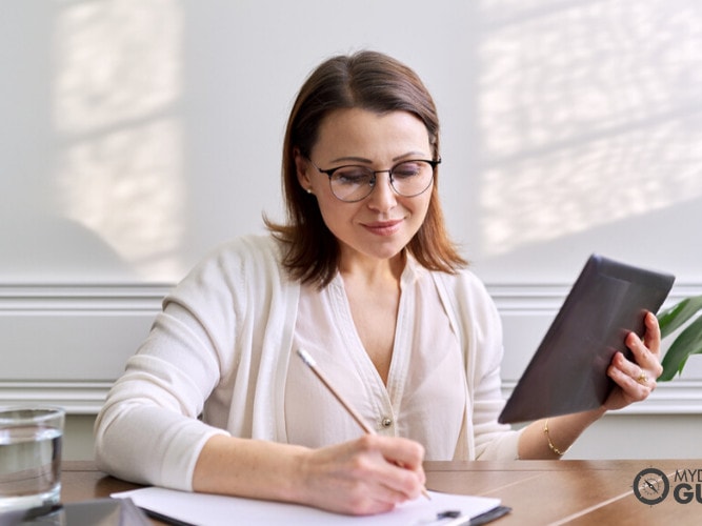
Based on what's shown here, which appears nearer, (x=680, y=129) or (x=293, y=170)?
(x=293, y=170)

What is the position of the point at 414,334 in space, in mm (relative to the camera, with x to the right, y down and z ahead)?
(117, 131, 1645)

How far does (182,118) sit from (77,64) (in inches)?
10.4

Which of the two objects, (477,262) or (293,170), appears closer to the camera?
(293,170)

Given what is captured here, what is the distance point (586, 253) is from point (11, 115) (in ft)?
4.43

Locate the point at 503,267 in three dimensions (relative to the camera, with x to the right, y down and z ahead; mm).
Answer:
(351, 11, 2047)

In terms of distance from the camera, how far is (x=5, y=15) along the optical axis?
79.9 inches

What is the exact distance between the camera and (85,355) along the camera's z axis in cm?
204

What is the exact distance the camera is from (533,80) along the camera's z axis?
202 cm

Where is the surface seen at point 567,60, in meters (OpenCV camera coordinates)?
(0.49, -0.46, 2.02)

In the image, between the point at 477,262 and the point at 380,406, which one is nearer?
the point at 380,406

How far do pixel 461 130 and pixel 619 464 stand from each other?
3.32 feet

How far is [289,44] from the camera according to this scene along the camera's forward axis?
2.02m

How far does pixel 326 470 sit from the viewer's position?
990 millimetres

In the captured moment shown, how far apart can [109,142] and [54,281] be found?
34 cm

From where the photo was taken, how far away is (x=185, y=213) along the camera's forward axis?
2.03m

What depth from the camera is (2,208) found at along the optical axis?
80.5 inches

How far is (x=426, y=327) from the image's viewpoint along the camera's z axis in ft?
5.40

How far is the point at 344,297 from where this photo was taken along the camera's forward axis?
1625mm

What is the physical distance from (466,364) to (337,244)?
33cm

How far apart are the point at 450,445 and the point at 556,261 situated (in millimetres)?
621
